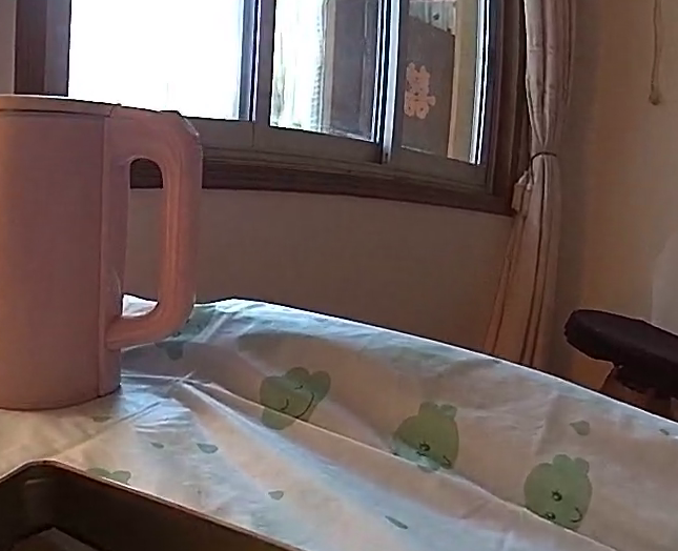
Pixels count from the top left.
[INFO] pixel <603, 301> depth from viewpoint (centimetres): 248.0
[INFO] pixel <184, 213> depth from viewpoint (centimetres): 41.7
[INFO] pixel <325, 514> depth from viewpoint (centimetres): 32.4
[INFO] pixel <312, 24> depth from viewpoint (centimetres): 171.7
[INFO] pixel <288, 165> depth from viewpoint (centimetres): 156.3
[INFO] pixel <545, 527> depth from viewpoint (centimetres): 34.9
